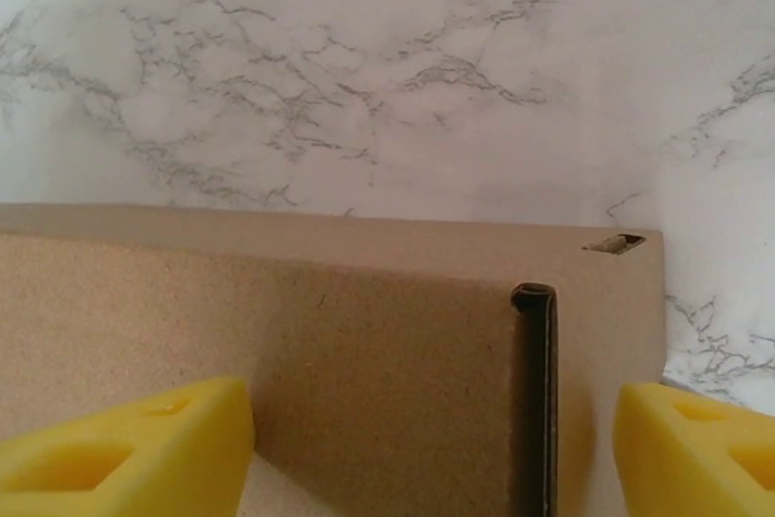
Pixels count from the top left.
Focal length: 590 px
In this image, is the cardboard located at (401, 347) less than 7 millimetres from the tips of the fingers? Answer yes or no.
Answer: no
